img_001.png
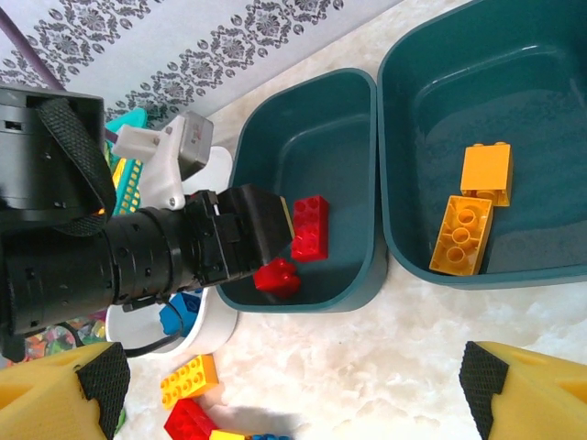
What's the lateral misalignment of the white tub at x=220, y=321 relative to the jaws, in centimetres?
left 7
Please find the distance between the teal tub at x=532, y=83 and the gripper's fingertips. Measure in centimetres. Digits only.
34
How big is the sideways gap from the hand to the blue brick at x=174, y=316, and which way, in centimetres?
left 13
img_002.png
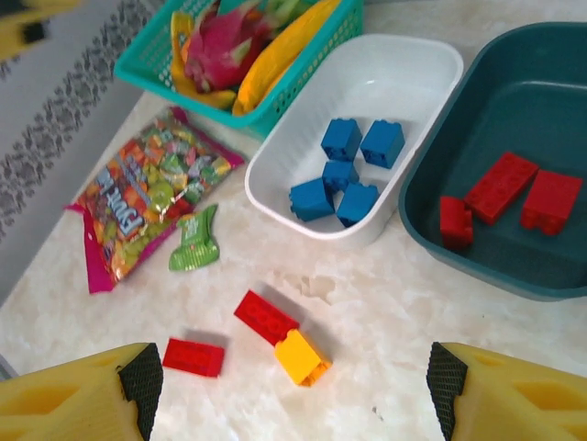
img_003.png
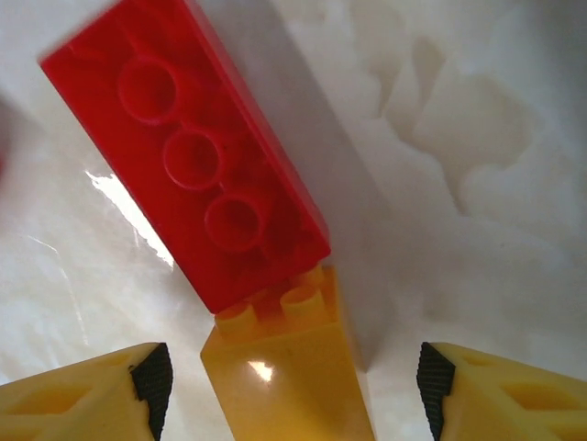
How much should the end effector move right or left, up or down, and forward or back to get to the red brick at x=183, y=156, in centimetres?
left 2, then up 5, then forward 1
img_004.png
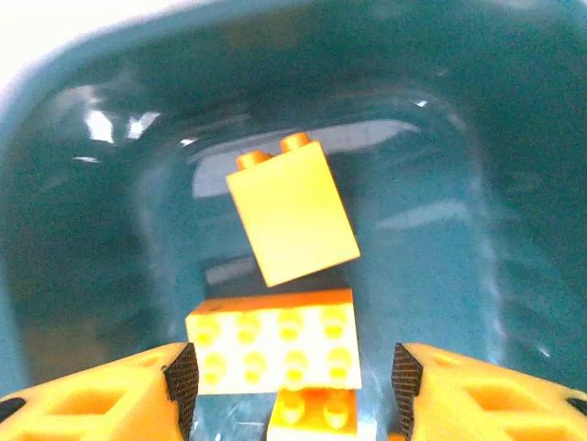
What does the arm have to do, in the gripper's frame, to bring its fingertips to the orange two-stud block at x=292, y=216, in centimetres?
left 0, then up 2, then forward 4
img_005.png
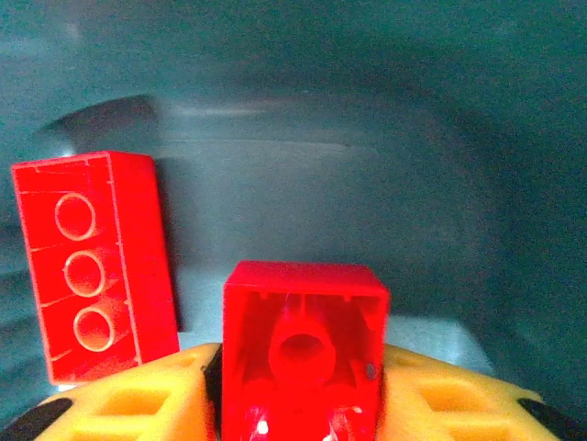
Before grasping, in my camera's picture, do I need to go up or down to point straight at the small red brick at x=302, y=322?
up
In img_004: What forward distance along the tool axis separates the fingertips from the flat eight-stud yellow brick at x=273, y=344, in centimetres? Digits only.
3
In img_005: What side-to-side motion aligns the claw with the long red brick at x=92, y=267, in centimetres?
left 6
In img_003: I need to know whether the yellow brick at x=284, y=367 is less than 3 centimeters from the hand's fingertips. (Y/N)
Y
